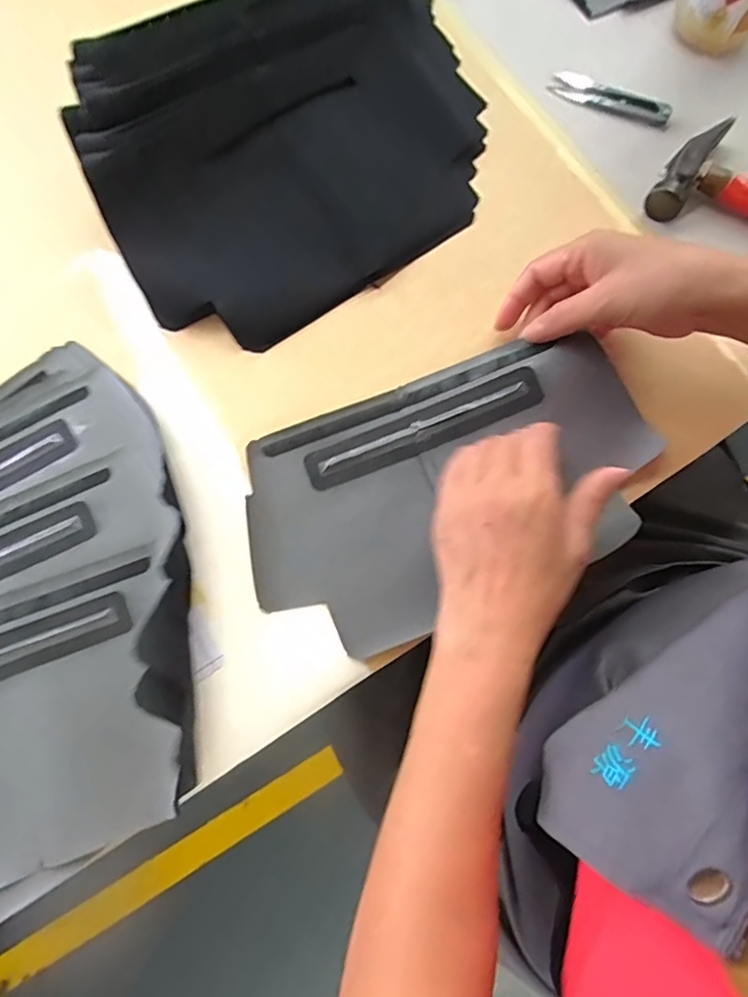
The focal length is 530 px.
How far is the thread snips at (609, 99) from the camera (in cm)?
46.7
